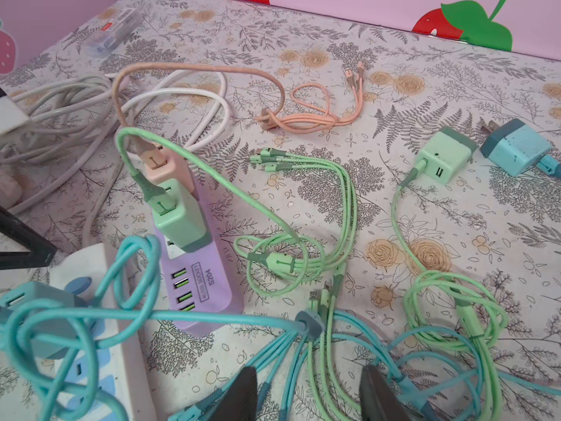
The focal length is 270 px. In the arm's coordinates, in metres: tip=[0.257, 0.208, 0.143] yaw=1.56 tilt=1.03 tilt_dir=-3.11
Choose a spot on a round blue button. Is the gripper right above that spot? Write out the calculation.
Round blue button: pixel (78, 285)
Going straight down, the gripper lands at: (319, 396)
Gap right in the image ≈ -0.204 m
Gap up in the image ≈ 0.079 m
Image right, in the arm's axes = (cos(yaw), sin(yaw)) = (cos(1.56), sin(1.56)) = (0.011, 1.000)
Image up, in the arm's axes = (-sin(yaw), cos(yaw)) = (-1.000, 0.011)
Move = gap right * image right + gap up * image up = -0.204 * (0.011, 1.000) + 0.079 * (-1.000, 0.011) = (-0.081, -0.203) m
New position = tip + move = (0.257, 0.208) + (-0.081, -0.203) = (0.176, 0.005) m
Length of the move = sqrt((-0.081)^2 + (-0.203)^2) = 0.219 m
Lined up (within 0.02 m)? 0.219 >= 0.02, so no
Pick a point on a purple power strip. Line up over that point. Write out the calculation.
Purple power strip: pixel (196, 279)
Going straight down, the gripper lands at: (319, 396)
Gap right in the image ≈ -0.100 m
Gap up in the image ≈ 0.080 m
Image right, in the arm's axes = (cos(yaw), sin(yaw)) = (cos(1.56), sin(1.56)) = (0.011, 1.000)
Image up, in the arm's axes = (-sin(yaw), cos(yaw)) = (-1.000, 0.011)
Move = gap right * image right + gap up * image up = -0.100 * (0.011, 1.000) + 0.080 * (-1.000, 0.011) = (-0.081, -0.099) m
New position = tip + move = (0.257, 0.208) + (-0.081, -0.099) = (0.176, 0.109) m
Length of the move = sqrt((-0.081)^2 + (-0.099)^2) = 0.128 m
Lined up already (within 0.02 m)? 0.128 >= 0.02, so no
